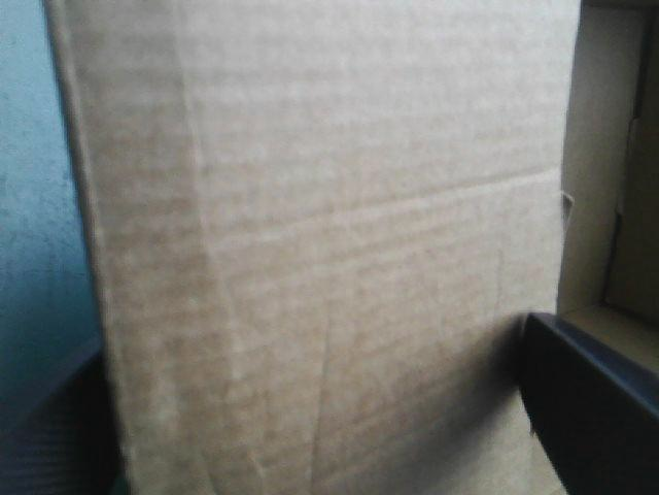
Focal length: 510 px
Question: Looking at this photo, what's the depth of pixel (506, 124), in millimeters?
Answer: 106 mm.

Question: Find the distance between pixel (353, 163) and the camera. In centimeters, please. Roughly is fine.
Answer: 9 cm.

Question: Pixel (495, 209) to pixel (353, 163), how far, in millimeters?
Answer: 38 mm.

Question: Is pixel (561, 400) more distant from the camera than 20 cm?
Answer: No.

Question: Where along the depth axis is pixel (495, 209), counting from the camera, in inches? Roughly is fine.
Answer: 4 in.

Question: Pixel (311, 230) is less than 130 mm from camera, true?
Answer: Yes.

